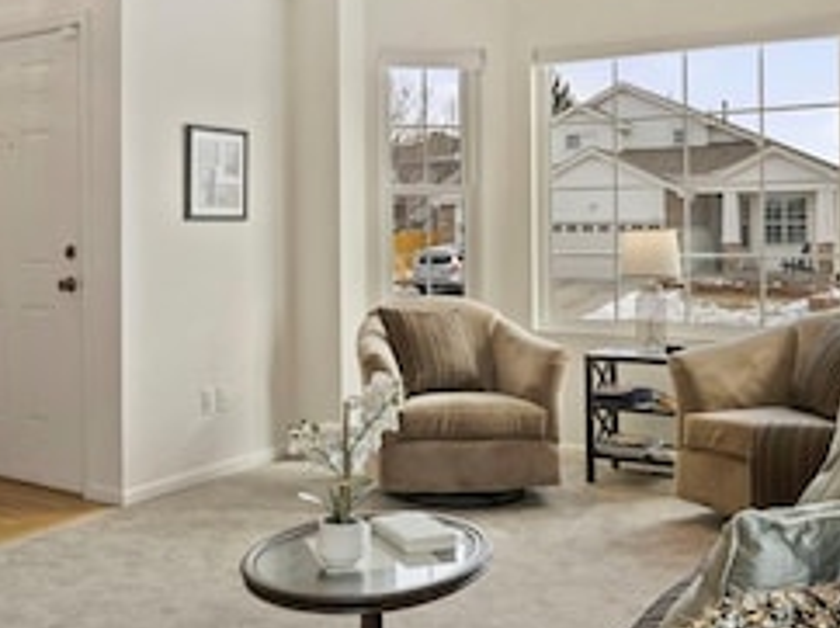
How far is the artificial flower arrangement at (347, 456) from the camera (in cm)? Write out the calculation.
Endpoints: (379, 372), (326, 522)
Physical span ≈ 37.0 cm
Apparent span = √((379 − 326)² + (522 − 372)²) = 159 px
Focal length ≈ 1030 px
Depth = focal length × physical span ÷ apparent span = 1030 × 37.0 ÷ 159 = 239.7 cm
